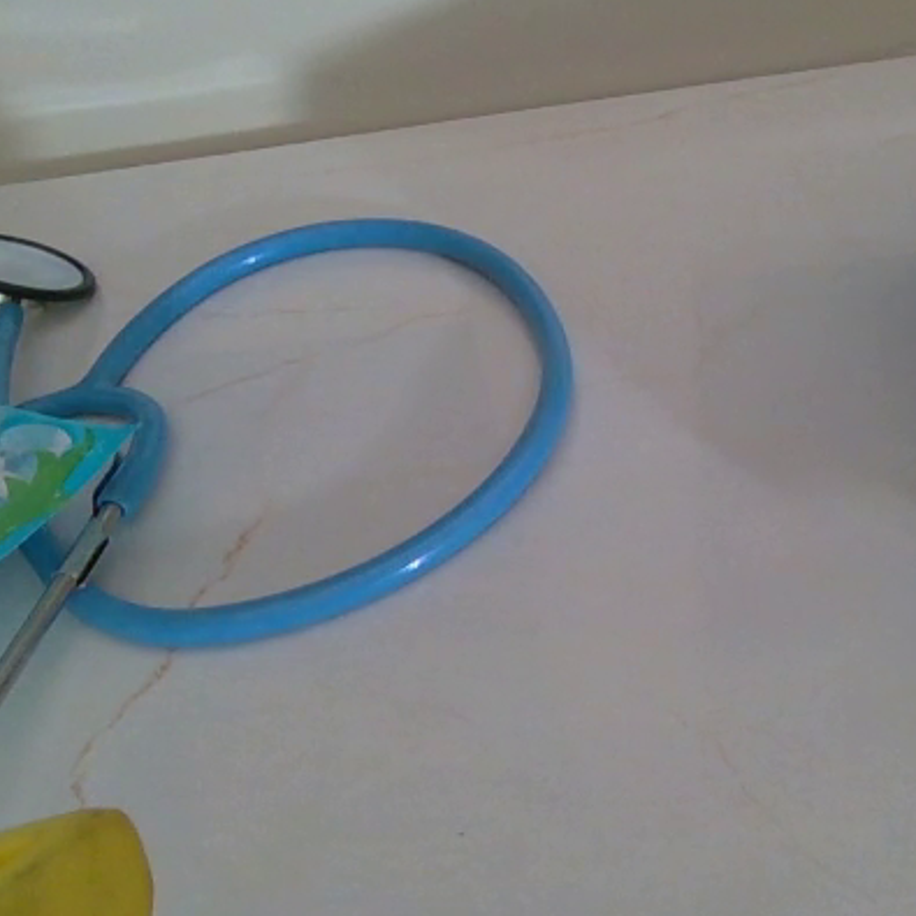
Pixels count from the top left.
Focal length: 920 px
What move in the gripper's own frame would carry the fingertips to the stethoscope at pixel [19, 272]? Use cm. Answer in JSON. Positive means right and down and forward.
Answer: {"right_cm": -19.3, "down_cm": -1.4, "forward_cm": 23.8}
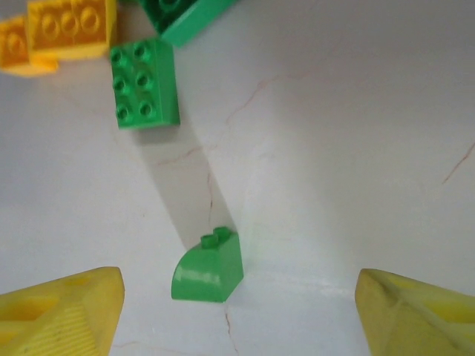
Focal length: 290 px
What move in the gripper's own frame would carry the fingertips to the green lego at pixel [142, 64]? Use cm. Answer in JSON. Count right and down and forward as positive.
Answer: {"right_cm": -5.5, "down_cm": -5.6, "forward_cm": 10.5}
